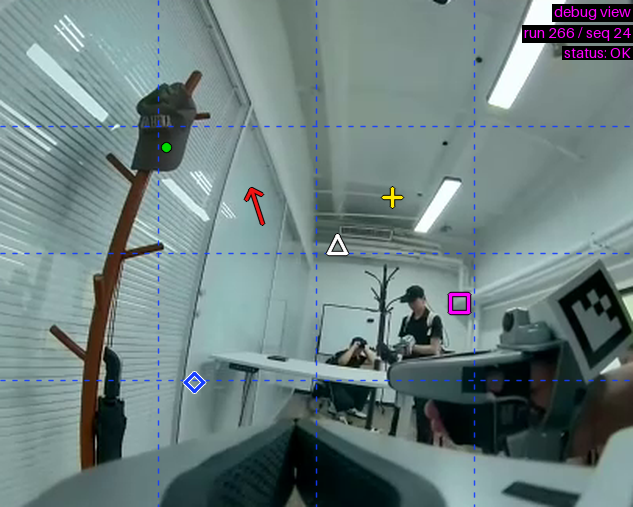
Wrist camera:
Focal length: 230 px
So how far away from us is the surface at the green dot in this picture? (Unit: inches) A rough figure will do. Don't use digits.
Seventeen inches

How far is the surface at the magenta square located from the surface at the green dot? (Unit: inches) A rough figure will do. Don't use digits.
One hundred sixty-four inches

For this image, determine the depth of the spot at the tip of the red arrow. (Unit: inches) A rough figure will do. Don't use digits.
Fifty-nine inches

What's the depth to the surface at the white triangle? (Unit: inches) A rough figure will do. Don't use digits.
One hundred sixty-one inches

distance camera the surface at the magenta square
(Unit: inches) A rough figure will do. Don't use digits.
One hundred thirty-nine inches

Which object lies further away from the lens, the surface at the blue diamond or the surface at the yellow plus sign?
The surface at the yellow plus sign

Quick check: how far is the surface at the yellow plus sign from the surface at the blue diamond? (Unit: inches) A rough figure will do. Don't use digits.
One hundred forty-two inches

